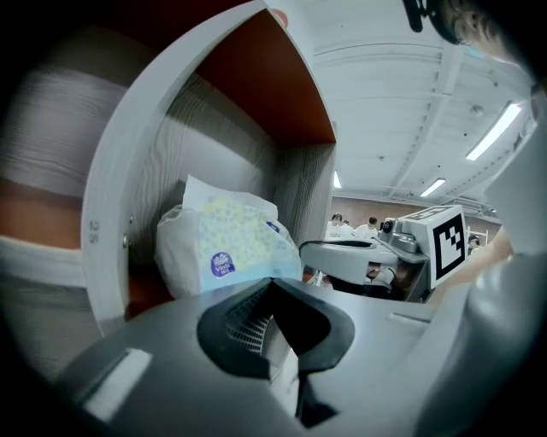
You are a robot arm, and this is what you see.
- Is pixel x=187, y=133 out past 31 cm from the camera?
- no
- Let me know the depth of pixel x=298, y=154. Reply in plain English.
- The camera is 27.4 cm from pixel x=298, y=154.
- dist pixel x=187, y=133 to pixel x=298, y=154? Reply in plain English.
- 22.3 cm or so.
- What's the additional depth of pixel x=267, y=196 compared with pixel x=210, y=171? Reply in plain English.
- Approximately 11.3 cm.
